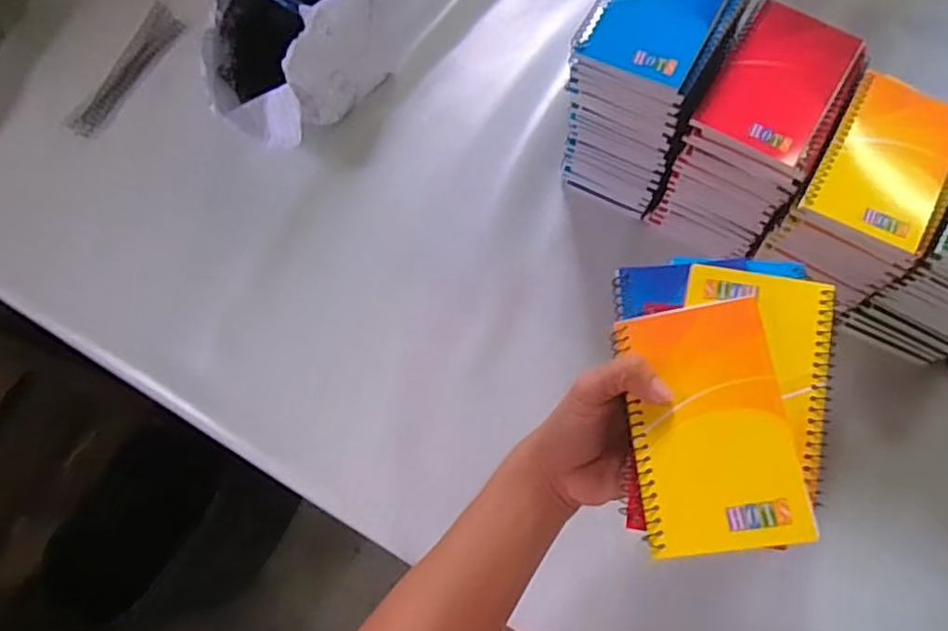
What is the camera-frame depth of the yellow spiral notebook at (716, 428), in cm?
33.3
